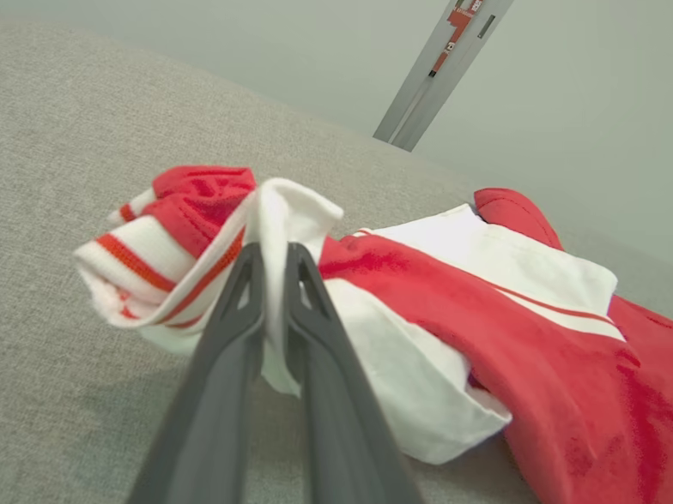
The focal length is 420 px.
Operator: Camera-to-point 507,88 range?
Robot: 0.723 meters.
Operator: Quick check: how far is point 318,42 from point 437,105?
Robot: 0.227 meters.
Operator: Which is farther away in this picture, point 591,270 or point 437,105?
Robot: Point 437,105.
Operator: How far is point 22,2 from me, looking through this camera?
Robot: 0.576 meters.
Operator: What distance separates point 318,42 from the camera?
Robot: 0.661 meters.
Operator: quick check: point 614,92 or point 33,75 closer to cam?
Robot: Point 33,75.
